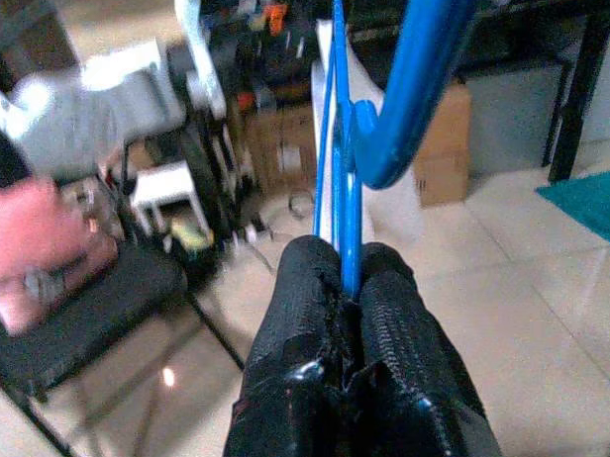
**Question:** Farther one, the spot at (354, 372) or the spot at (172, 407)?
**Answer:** The spot at (172, 407)

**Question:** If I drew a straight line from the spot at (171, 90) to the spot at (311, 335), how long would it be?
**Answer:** Approx. 10.7 inches

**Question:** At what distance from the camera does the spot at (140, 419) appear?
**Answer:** Approx. 37.2 inches

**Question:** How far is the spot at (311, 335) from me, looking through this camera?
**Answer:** Approx. 2.4 inches

